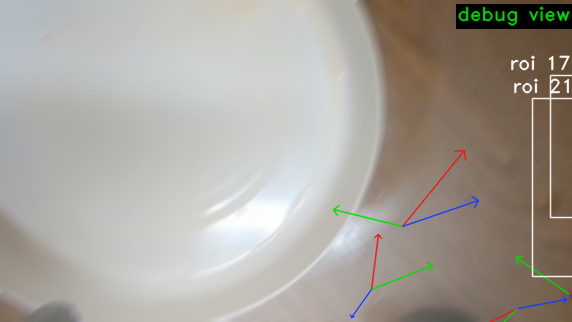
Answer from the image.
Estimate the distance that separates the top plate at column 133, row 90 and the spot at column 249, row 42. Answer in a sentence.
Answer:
It's about 0.054 m.
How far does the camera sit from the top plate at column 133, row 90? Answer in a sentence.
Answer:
It's roughly 0.253 m from the lens.
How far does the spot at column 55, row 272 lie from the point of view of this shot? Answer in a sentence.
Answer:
The camera is 0.242 m from the spot at column 55, row 272.
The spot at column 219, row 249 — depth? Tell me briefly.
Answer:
About 0.262 m.
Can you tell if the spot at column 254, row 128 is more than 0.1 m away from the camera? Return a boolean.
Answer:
True
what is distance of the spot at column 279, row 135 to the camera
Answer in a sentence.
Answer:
It's 0.267 m away.
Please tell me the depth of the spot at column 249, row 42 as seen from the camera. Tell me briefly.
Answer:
Looks like 0.261 m.
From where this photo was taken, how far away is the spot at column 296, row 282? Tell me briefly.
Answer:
0.280 m.
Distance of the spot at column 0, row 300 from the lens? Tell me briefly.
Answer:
0.250 m or so.
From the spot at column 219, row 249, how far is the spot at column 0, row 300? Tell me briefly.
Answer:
Approximately 0.089 m.
